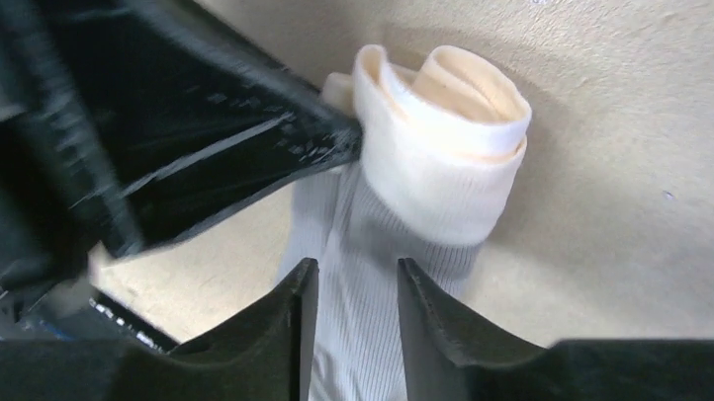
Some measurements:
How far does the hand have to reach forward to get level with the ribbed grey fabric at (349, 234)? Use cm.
About 2.0 cm along the axis.

